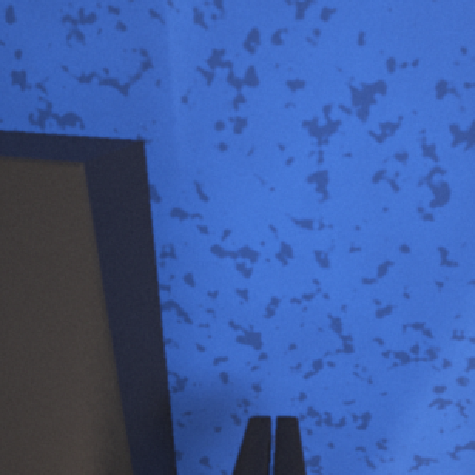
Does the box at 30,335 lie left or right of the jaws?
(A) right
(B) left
B
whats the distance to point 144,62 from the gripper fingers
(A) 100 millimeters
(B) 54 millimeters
A
